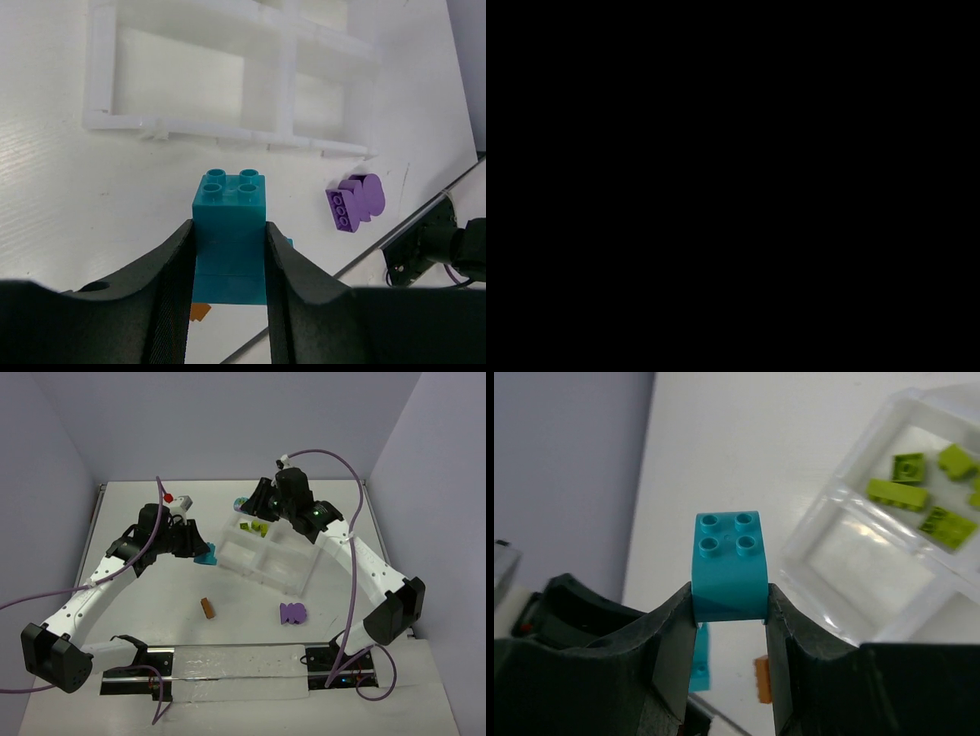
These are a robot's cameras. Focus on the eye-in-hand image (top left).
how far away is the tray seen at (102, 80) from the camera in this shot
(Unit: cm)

27.0 cm

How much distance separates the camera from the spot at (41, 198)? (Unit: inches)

11.3 in

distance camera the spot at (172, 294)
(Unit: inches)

3.7 in

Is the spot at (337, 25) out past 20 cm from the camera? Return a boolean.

true

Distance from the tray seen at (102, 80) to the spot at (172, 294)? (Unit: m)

0.235 m

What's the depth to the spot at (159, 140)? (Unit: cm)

33.7 cm

